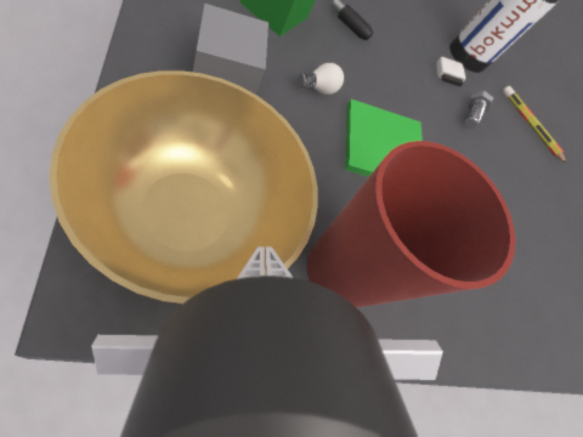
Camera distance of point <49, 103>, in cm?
Around 100.4cm.

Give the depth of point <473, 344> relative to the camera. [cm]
Around 28.6cm.

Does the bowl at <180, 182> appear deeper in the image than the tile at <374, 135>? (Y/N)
N.

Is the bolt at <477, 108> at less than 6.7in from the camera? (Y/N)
N.

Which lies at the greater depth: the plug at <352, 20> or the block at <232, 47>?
The plug.

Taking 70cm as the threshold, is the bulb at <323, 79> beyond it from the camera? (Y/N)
N.

